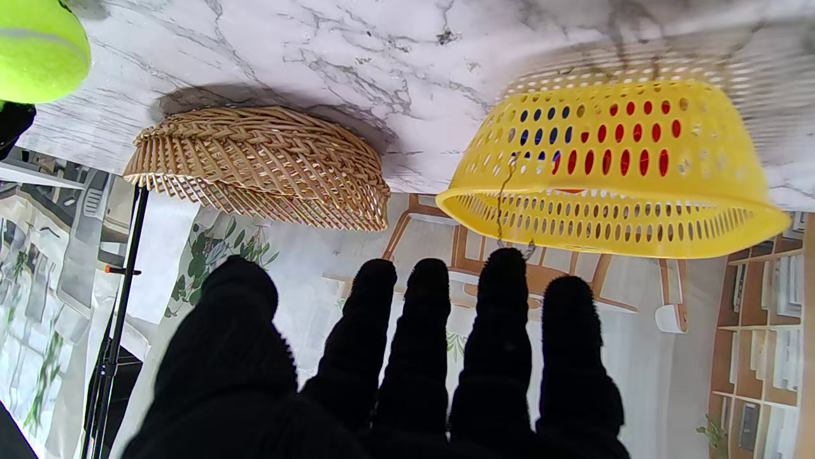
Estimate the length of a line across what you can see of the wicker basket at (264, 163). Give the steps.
True span ~ 24.4 cm
Edges: (136, 139), (384, 182)
Apparent span = sqrt((384 - 136)**2 + (182 - 139)**2) = 252 px
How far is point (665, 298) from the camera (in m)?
0.63
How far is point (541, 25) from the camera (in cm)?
15.1
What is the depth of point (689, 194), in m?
0.13
